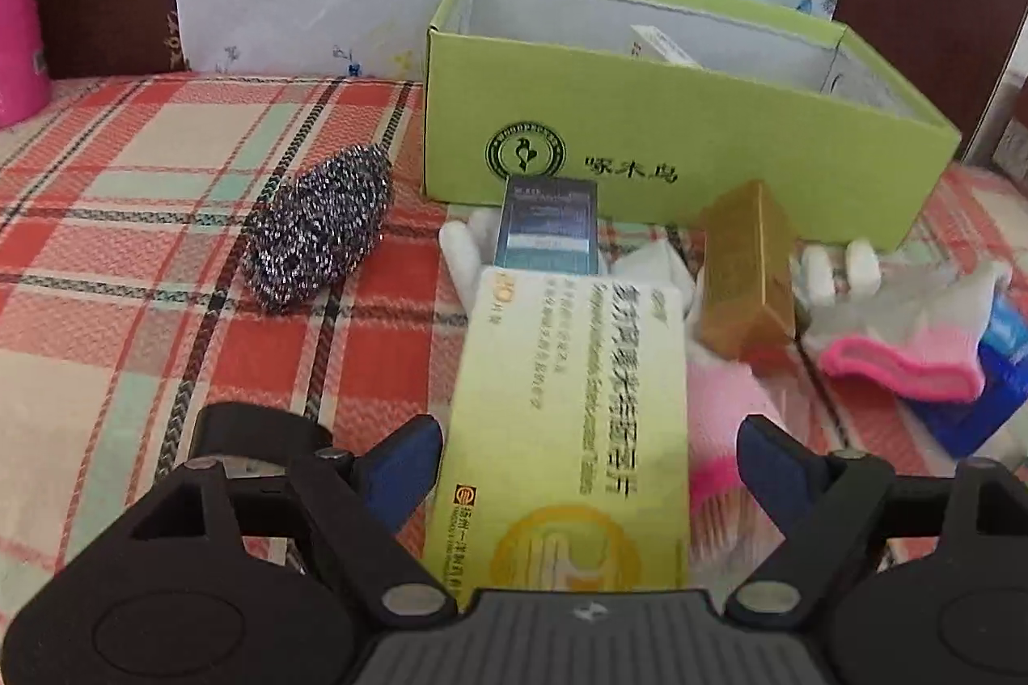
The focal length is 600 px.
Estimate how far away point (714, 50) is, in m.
0.397
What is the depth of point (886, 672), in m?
0.044
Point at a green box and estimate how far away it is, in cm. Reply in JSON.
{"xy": [537, 86], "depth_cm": 24.6}
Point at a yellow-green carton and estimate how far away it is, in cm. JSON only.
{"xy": [564, 466], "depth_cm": 12.8}
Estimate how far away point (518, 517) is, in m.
0.121
